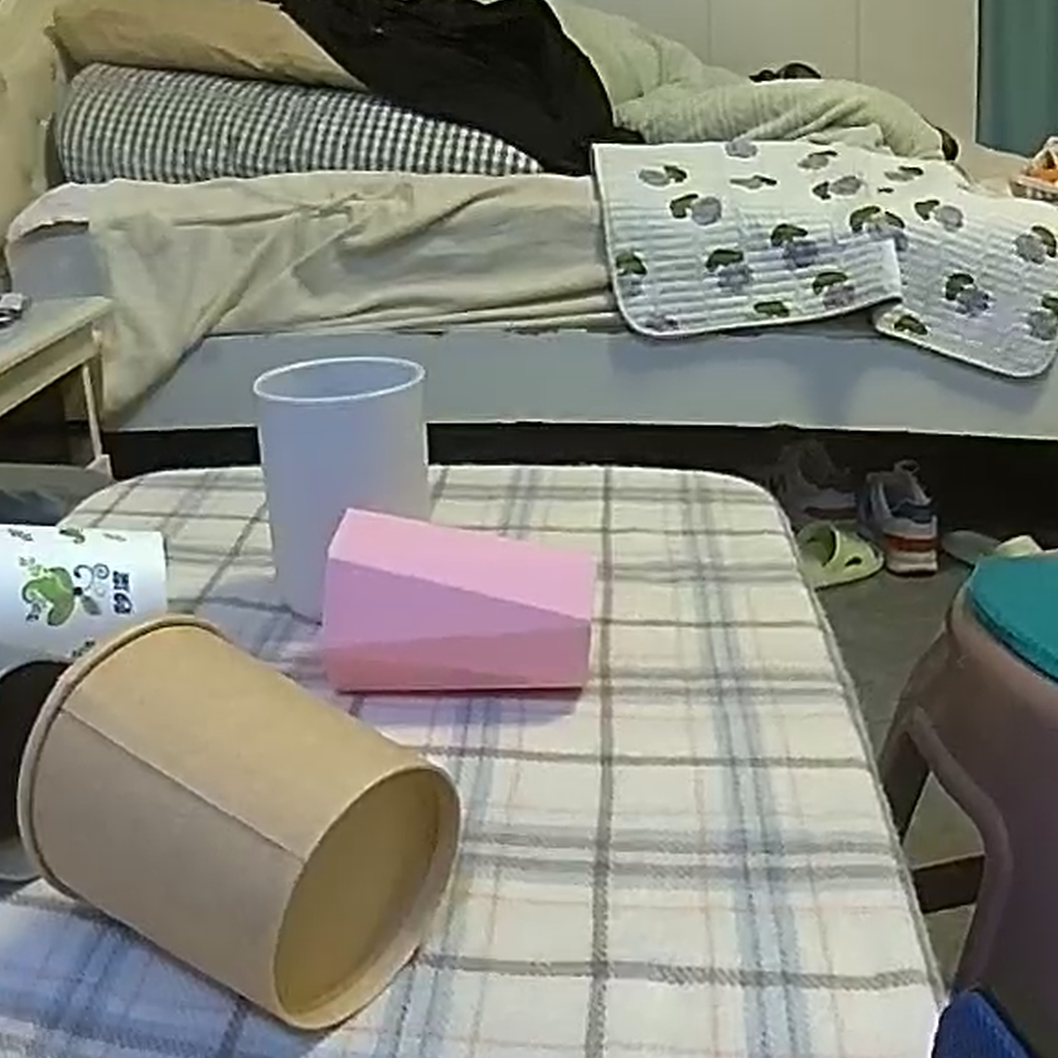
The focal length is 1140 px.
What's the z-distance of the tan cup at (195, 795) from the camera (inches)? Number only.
10.0

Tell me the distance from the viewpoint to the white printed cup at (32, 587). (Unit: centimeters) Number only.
40.9

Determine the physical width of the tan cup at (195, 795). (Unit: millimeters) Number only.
72

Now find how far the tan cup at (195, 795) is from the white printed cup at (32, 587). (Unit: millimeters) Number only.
194

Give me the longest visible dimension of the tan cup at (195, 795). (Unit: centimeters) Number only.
11.7

